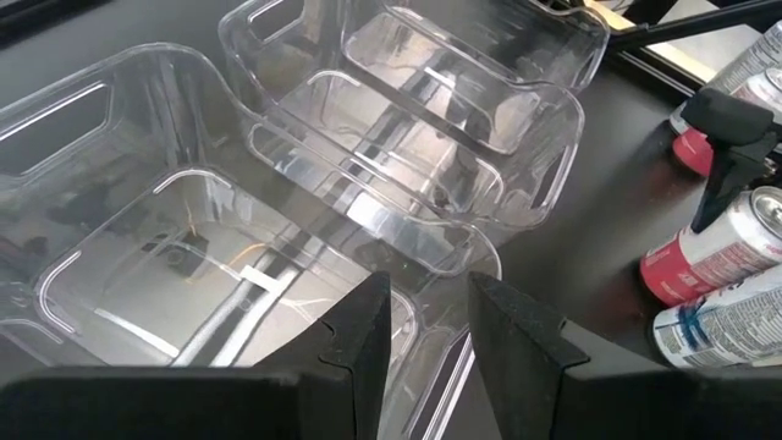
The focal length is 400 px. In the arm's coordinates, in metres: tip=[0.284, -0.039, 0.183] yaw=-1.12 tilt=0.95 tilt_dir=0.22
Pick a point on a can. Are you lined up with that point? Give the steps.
Can: at (710, 258)
Going straight down, the gripper lands at: (323, 399)
Offset right in the image ~ 0.305 m
Offset up in the image ~ 0.110 m
Image right, in the arm's axes = (cos(yaw), sin(yaw)) = (cos(-1.12), sin(-1.12)) = (0.436, -0.900)
Image up, in the arm's axes = (-sin(yaw), cos(yaw)) = (0.900, 0.436)
Move = offset right * image right + offset up * image up = 0.305 * (0.436, -0.900) + 0.110 * (0.900, 0.436) = (0.232, -0.227) m
New position = tip + move = (0.284, -0.039) + (0.232, -0.227) = (0.516, -0.266) m
Distance to move = sqrt(0.232**2 + (-0.227)**2) = 0.325 m
Lined up (within 0.02 m)? 0.325 >= 0.02, so no
